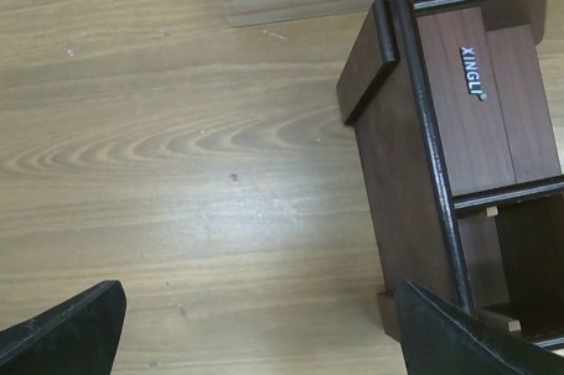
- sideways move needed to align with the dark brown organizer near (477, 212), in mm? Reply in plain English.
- It comes to 108 millimeters right.
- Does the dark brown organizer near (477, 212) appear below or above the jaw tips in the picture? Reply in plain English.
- The dark brown organizer near (477, 212) appears above the jaw tips in the picture.
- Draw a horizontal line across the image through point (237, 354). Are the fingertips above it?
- Yes.
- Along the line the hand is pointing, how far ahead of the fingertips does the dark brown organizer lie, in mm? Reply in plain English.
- Roughly 83 millimeters ahead of the tips.
